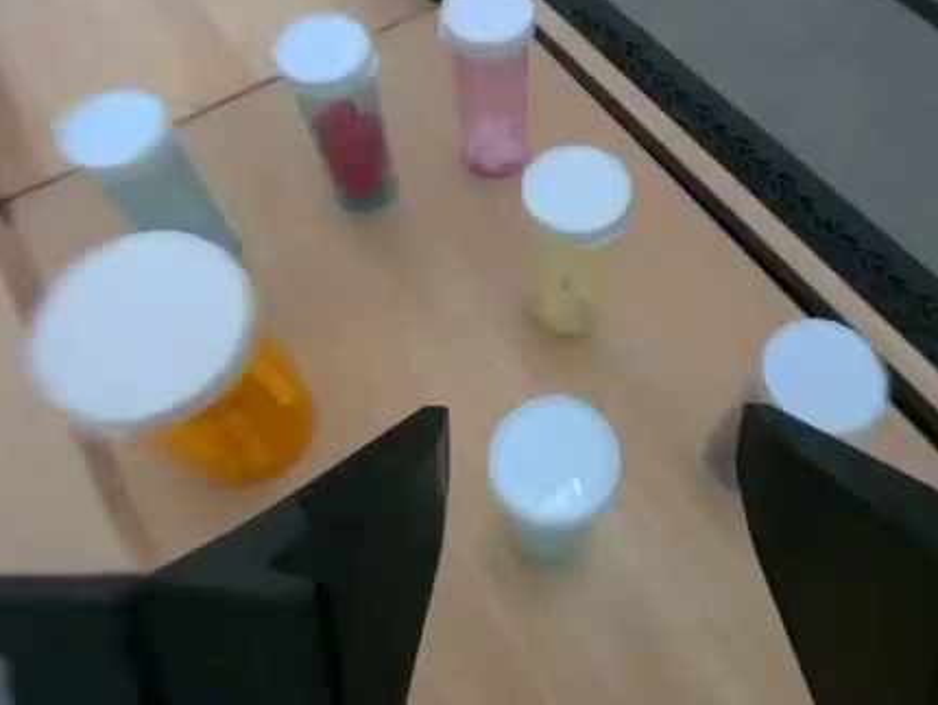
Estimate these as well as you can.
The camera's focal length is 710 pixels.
<question>If a robot that mixes up left and right were told to grab the one on the right in this view, which of the white-capped vial seen at column 116, row 134 or the pink vial seen at column 489, row 9 would it grab?
a: the white-capped vial
b: the pink vial</question>
<answer>a</answer>
<question>Pushing the pink vial seen at column 489, row 9 over toward the white-capped vial seen at column 116, row 134: right or left, camera view?
a: left
b: right</question>
<answer>a</answer>
<question>Which half of the photo would you search to find the cap seen at column 140, row 341, right or left?
a: right
b: left</question>
<answer>b</answer>
